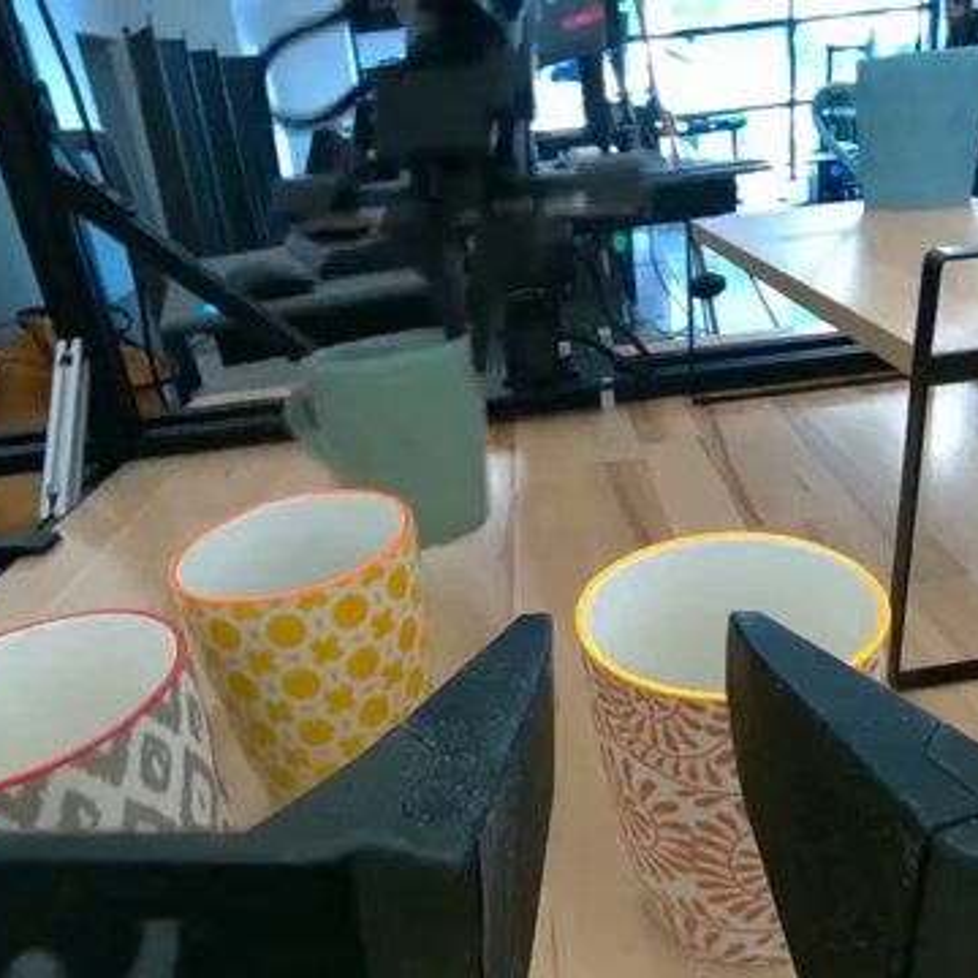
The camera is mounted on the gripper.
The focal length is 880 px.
Question: If the green mug at (x=384, y=411) were packed so it is in the same image column as the orange-patterned mug at (x=661, y=599), would that mean pushing it left?
Answer: No.

Question: After mirroring the image horizontally, which of the two has the smaller x coordinate, the orange-patterned mug at (x=661, y=599) or the green mug at (x=384, y=411)?
Answer: The orange-patterned mug.

Question: Would the orange-patterned mug at (x=661, y=599) take up more of the picture if it were relocated to the green mug at (x=384, y=411)'s position?
Answer: No.

